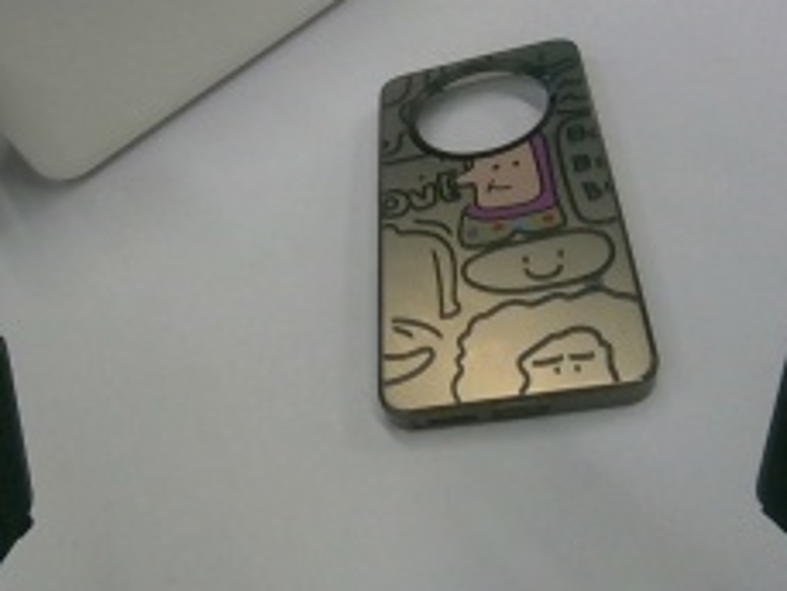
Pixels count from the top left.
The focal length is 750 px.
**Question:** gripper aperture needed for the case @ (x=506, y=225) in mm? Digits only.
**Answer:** 77

